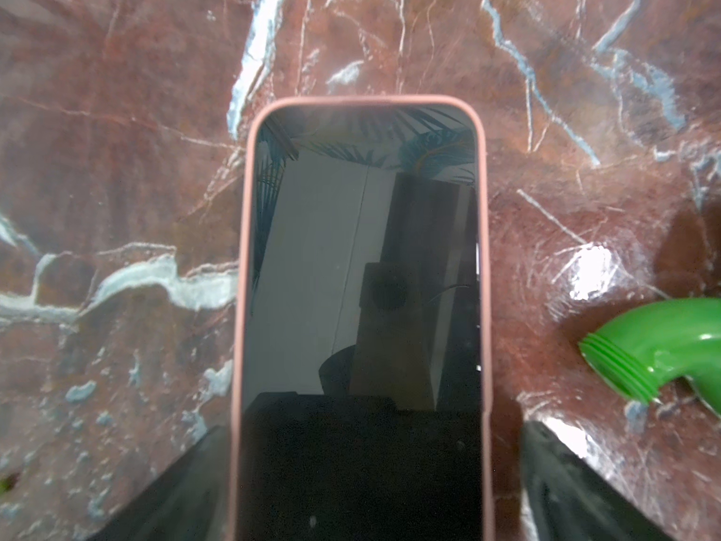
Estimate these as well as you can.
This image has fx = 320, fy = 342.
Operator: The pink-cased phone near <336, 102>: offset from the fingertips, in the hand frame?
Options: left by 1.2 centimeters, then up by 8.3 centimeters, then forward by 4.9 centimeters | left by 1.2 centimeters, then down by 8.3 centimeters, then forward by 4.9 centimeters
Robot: left by 1.2 centimeters, then up by 8.3 centimeters, then forward by 4.9 centimeters
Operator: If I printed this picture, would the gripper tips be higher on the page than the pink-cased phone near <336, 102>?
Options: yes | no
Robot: no
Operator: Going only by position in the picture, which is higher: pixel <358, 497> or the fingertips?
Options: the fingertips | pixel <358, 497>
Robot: the fingertips
